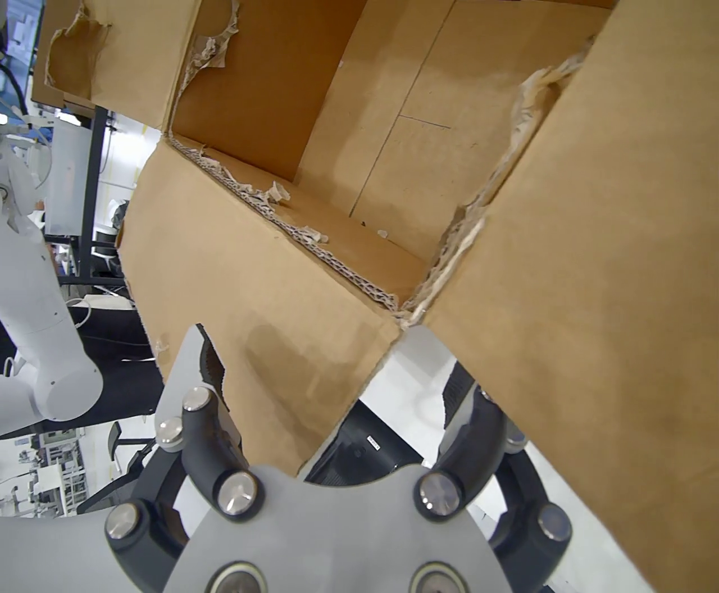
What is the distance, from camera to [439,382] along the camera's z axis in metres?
0.27

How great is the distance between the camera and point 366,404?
318 mm

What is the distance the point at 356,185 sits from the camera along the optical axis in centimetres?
30.7

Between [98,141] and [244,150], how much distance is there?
1.773ft

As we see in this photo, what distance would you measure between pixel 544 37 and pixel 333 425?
319 millimetres

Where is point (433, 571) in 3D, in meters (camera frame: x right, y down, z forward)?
(0.014, 0.048, 0.047)

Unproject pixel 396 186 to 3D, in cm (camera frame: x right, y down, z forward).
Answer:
(4.5, -11.5, 27.7)

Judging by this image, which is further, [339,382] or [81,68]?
[81,68]

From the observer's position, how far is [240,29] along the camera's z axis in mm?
228

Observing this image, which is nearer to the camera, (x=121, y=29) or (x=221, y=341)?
(x=221, y=341)

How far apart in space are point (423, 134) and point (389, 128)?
0.04m

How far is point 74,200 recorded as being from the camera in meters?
0.58

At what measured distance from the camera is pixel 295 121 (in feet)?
1.04

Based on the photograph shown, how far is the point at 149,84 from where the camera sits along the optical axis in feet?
0.72

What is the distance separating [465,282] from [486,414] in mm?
42

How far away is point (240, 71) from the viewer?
0.818ft

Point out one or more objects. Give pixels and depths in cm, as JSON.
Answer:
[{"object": "box", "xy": [360, 141], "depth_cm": 30.2}]

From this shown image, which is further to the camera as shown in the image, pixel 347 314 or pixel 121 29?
pixel 121 29
